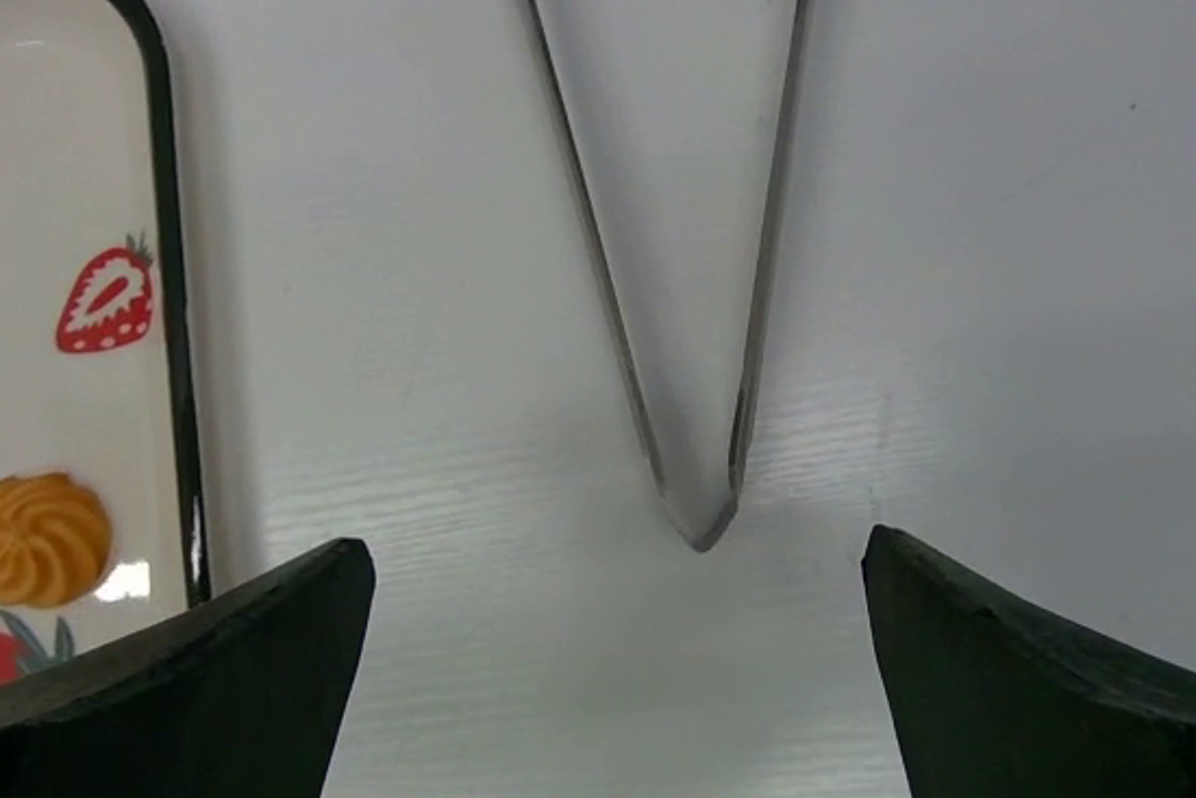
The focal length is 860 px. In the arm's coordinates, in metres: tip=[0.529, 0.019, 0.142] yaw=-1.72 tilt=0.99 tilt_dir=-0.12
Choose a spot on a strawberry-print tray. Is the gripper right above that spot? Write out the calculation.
Strawberry-print tray: pixel (68, 379)
Going straight down, the gripper lands at: (646, 546)
Gap right in the image ≈ -0.181 m
Gap up in the image ≈ 0.053 m
Image right, in the arm's axes = (cos(yaw), sin(yaw)) = (cos(-1.72), sin(-1.72)) = (-0.149, -0.989)
Image up, in the arm's axes = (-sin(yaw), cos(yaw)) = (0.989, -0.149)
Move = gap right × image right + gap up × image up = -0.181 × (-0.149, -0.989) + 0.053 × (0.989, -0.149) = (0.079, 0.171) m
Target = tip + move = (0.529, 0.019) + (0.079, 0.171) = (0.608, 0.190) m
Distance to move = √(0.079² + 0.171²) = 0.188 m
Lined up (within 0.02 m)? 0.188 ≥ 0.02, so no
